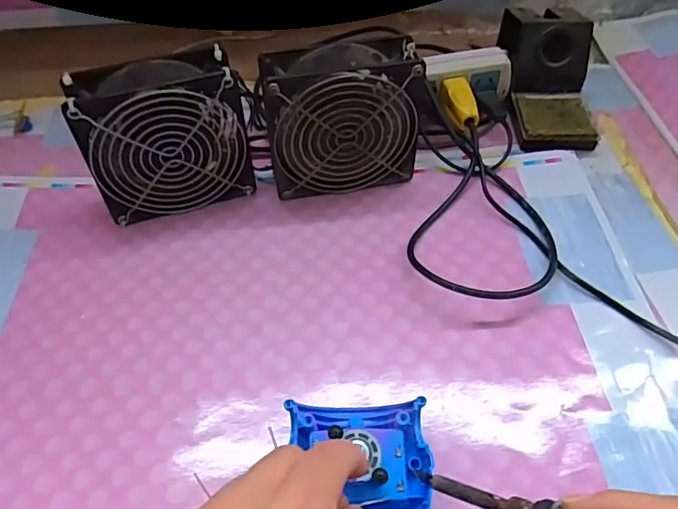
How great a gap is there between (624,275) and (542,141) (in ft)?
0.485

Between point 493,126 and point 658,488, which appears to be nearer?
point 658,488

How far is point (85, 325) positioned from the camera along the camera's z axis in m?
0.395

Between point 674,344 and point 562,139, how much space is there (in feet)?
0.681

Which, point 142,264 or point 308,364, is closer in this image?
point 308,364

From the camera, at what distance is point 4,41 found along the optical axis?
0.595 m

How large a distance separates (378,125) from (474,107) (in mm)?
114

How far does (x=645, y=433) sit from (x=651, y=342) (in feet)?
0.221

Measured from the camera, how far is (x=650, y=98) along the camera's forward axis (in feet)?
1.809

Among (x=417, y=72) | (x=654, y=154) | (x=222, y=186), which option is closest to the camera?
(x=417, y=72)

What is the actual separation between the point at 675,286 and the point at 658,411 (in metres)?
0.108

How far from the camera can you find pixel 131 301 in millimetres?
409

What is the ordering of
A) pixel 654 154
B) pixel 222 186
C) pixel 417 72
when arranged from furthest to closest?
pixel 654 154
pixel 222 186
pixel 417 72

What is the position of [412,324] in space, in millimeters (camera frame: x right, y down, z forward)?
(52, 50, 390)

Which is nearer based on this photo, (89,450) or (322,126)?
(89,450)

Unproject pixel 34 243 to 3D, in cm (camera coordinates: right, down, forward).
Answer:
(-24.6, -0.9, 44.5)

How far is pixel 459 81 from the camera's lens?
508mm

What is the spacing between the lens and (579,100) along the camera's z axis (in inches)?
20.78

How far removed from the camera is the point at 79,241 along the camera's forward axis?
0.444 meters

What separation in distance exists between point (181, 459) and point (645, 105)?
1.749 ft

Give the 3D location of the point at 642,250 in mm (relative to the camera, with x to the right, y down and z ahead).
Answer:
(237, -3, 429)

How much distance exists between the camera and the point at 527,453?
334 millimetres

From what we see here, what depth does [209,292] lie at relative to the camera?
16.37 inches
